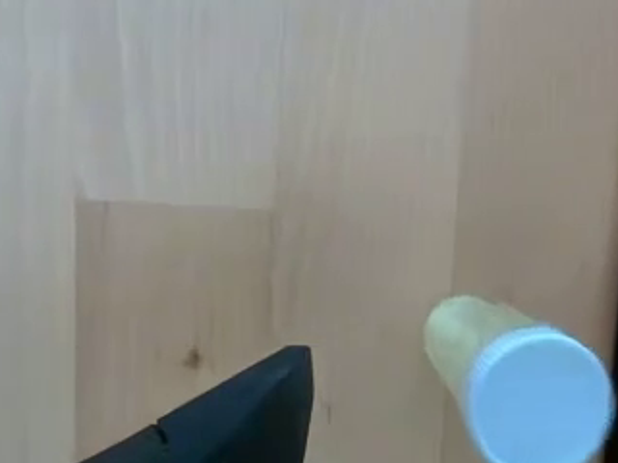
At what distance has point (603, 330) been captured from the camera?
16.9 centimetres

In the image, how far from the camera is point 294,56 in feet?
0.54

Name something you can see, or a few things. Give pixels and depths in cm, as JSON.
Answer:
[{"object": "yellow vial", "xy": [516, 381], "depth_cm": 10.4}]

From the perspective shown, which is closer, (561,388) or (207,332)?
(561,388)

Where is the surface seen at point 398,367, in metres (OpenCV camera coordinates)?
(0.025, 0.037, 0.169)

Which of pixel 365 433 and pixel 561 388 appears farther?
pixel 365 433

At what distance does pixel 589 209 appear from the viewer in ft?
0.55

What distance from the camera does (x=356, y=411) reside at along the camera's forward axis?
0.17 meters

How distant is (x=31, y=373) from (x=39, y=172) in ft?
0.16

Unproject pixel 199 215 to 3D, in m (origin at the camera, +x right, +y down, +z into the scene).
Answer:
(-0.026, -0.004, 0.166)

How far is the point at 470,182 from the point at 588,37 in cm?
5.2

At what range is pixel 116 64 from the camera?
16.4cm

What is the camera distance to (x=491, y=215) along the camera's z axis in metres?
0.17

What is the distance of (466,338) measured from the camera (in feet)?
0.41

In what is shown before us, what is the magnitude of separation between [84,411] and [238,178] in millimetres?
72

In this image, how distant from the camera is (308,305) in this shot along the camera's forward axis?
0.17m

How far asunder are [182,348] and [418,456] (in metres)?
0.07
